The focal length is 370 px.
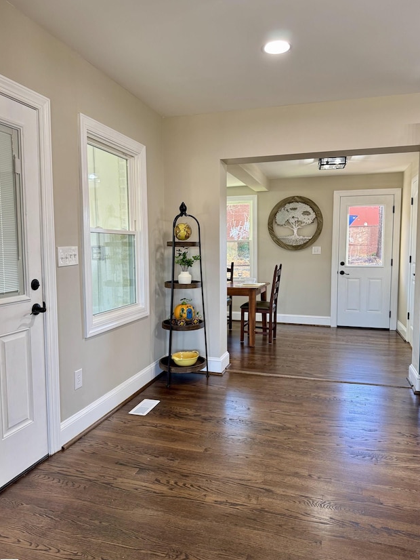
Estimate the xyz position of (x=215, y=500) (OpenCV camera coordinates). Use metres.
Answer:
(0.03, 1.09, 1.84)

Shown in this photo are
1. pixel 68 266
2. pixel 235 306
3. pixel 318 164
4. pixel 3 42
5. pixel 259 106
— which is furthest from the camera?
pixel 235 306

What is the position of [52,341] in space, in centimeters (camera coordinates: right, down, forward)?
(-94, 36, 223)

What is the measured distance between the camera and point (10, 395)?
6.49 ft

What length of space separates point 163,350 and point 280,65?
2.67 meters

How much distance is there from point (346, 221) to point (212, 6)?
4512mm

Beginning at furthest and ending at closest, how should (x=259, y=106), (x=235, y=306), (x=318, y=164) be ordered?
(x=235, y=306), (x=318, y=164), (x=259, y=106)

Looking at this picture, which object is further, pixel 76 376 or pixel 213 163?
pixel 213 163

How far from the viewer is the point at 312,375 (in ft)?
12.0

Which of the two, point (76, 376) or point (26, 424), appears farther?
point (76, 376)

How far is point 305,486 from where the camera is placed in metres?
1.95

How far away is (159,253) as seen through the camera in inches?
143

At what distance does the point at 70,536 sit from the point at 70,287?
4.39 ft

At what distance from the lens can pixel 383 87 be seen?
2891mm

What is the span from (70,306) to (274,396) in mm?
1817

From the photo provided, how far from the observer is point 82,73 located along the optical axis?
97.0 inches

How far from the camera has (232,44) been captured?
227cm

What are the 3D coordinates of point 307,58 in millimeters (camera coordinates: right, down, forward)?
(641, -1459, 2446)

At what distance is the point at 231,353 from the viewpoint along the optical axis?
449 cm

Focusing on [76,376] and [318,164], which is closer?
[76,376]

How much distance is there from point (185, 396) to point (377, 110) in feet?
9.46

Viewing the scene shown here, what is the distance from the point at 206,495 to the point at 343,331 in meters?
4.30

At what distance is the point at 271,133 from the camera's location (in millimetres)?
3356
